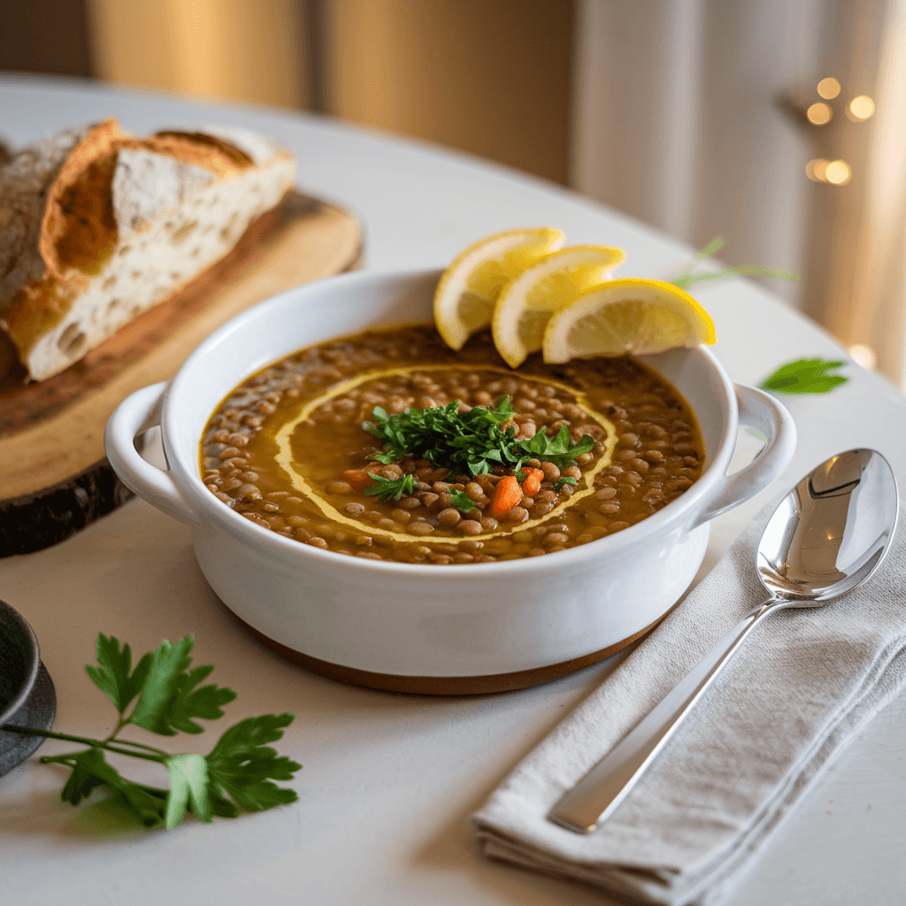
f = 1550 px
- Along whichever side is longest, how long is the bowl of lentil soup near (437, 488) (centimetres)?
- It measures roughly 20.0 cm.
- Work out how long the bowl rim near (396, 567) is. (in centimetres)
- Maybe 15.3 cm.
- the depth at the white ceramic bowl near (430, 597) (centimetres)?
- Close to 41.4 cm.
